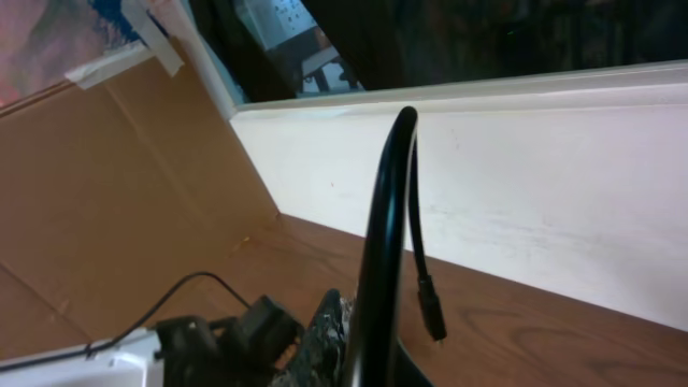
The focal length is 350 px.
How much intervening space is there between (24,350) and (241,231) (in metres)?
0.582

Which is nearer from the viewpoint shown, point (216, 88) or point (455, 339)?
point (455, 339)

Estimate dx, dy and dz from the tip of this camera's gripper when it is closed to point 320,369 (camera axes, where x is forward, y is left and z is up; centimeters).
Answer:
(-3.4, 0.3, 0.4)

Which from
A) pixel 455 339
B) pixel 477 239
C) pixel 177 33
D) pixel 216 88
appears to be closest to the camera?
pixel 455 339

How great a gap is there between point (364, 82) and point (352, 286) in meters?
0.446

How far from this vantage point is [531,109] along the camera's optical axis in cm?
44.3

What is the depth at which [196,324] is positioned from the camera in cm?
39.4

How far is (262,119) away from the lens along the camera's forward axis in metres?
0.907

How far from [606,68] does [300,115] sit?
0.552 m

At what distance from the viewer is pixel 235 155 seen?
1086mm

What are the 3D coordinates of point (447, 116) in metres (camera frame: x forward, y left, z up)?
(0.530, -0.163, 0.115)

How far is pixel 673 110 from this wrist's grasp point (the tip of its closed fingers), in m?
0.441

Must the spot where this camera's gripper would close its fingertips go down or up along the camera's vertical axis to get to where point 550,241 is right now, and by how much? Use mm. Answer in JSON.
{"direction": "down", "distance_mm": 43}

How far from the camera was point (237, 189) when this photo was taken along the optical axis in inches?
43.47

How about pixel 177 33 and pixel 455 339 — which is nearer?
pixel 455 339

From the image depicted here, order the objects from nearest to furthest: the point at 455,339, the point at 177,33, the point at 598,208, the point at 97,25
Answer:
the point at 598,208, the point at 455,339, the point at 97,25, the point at 177,33

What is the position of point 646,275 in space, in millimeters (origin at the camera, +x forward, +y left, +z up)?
(475, -421, -115)

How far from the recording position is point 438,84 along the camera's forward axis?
572mm

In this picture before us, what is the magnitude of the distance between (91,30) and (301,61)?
513 millimetres

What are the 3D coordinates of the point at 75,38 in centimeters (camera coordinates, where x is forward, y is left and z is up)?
(79.8, 61.2, 35.5)

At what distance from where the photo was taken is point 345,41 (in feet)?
2.122

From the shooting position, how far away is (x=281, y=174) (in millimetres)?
1029

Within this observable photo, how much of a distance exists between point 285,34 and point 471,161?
0.474m

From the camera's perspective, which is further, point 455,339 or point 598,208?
point 455,339

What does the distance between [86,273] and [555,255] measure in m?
1.041

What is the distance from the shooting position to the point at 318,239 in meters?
0.994

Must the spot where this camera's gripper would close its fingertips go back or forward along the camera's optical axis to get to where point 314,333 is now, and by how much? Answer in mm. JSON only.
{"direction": "back", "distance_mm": 22}
